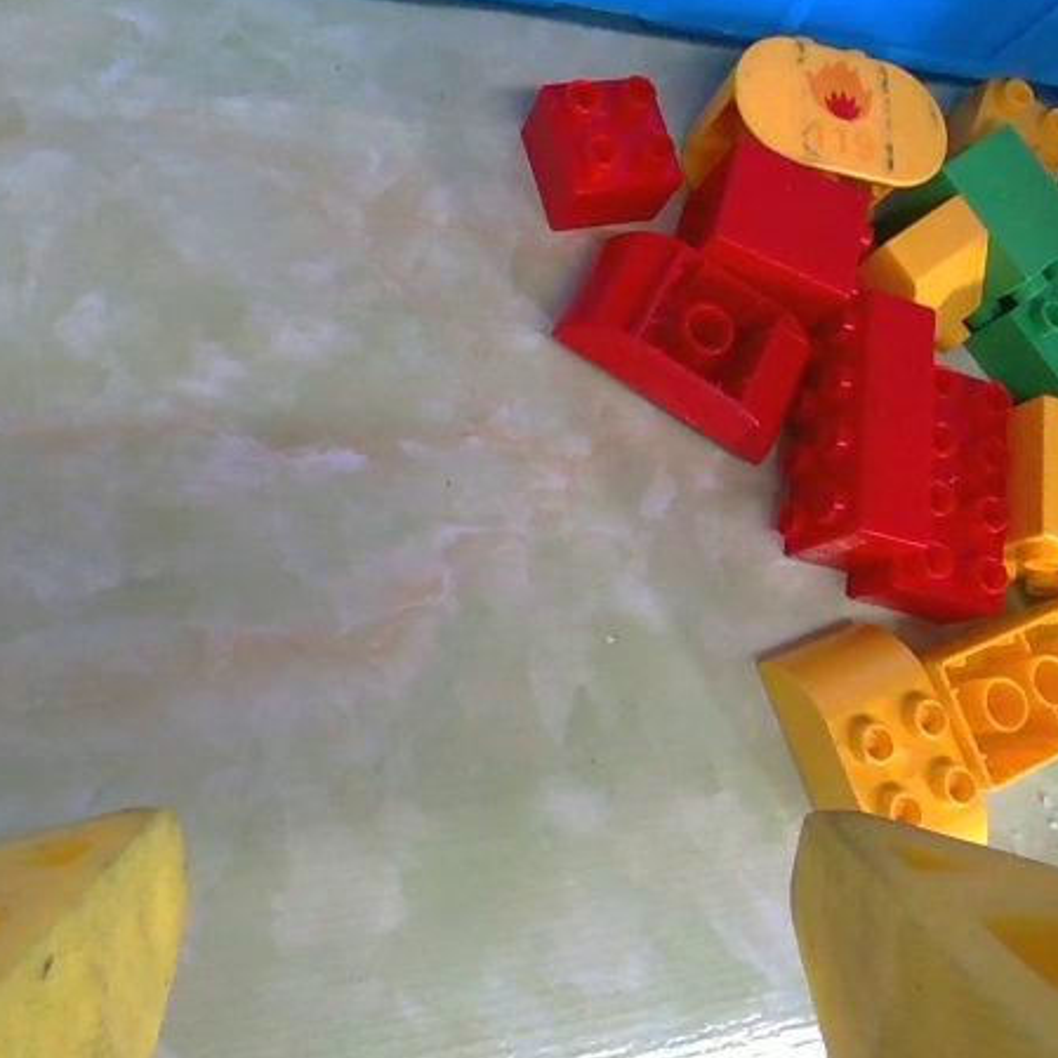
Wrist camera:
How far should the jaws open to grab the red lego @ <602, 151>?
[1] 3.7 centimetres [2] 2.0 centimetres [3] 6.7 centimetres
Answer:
1
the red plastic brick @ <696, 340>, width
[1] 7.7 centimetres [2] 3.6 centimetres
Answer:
2
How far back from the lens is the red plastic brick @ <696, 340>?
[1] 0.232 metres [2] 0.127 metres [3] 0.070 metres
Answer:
1
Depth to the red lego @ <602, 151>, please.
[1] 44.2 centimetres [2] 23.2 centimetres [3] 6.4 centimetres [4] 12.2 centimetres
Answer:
2
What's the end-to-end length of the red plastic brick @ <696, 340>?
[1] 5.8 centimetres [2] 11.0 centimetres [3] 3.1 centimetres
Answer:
1
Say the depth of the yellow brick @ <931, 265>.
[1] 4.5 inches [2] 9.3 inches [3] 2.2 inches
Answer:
2
